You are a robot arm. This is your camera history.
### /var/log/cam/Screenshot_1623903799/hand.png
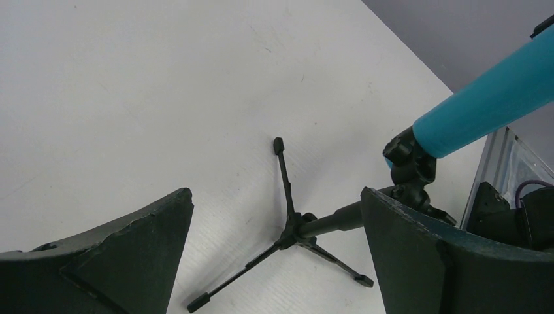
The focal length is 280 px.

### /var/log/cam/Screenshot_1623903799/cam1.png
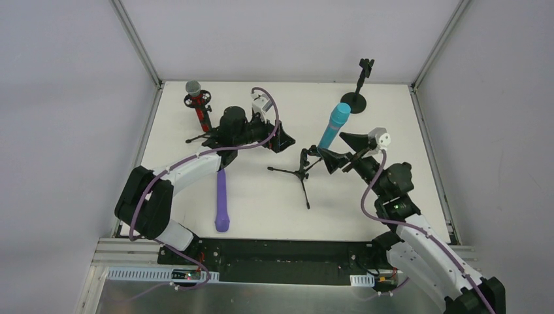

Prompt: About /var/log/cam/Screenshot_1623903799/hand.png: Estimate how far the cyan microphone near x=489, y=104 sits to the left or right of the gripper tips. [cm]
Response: Right 11.7 cm

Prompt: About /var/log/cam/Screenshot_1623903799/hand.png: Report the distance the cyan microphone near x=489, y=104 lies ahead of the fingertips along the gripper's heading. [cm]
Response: 4.2 cm

